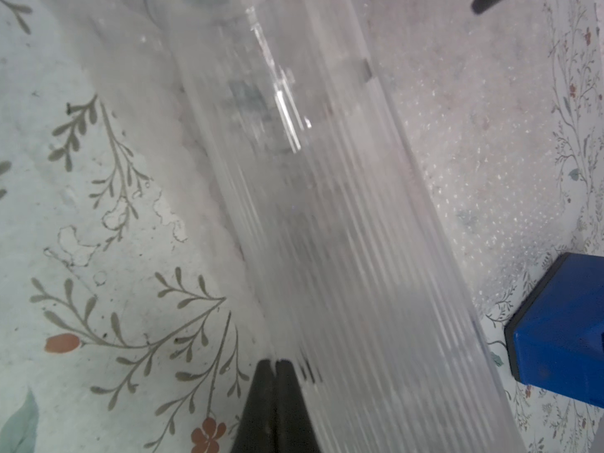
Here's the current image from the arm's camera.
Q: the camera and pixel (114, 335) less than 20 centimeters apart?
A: Yes
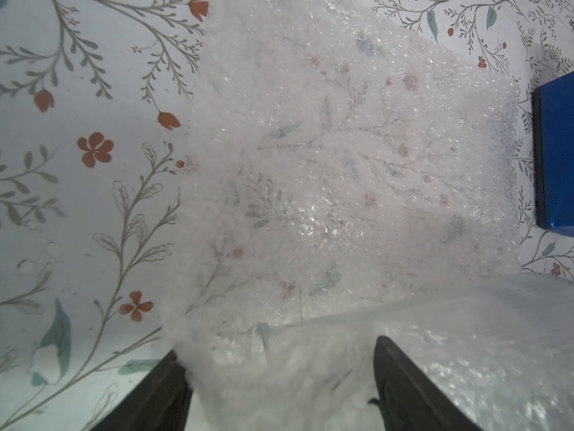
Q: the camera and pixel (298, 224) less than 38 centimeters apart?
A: Yes
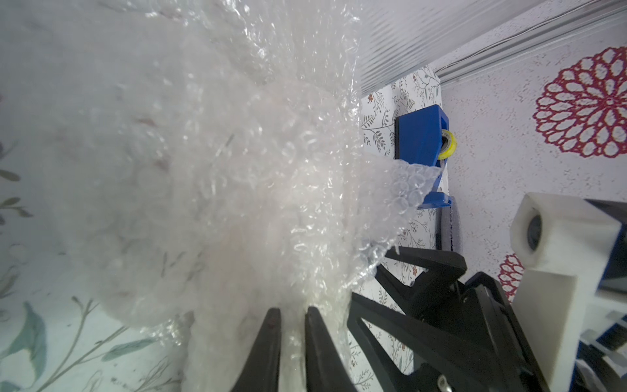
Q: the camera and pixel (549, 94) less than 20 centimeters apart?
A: No
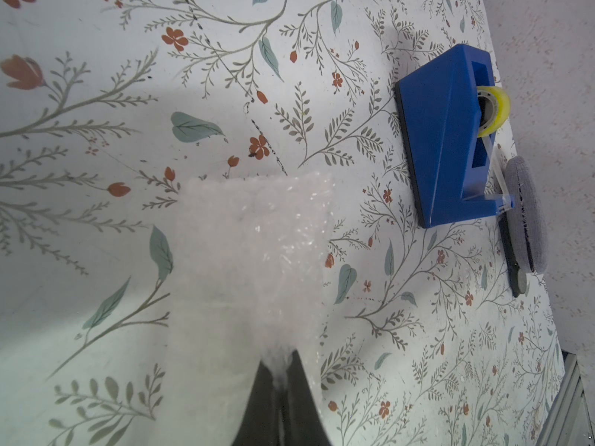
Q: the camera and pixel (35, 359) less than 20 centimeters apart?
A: Yes
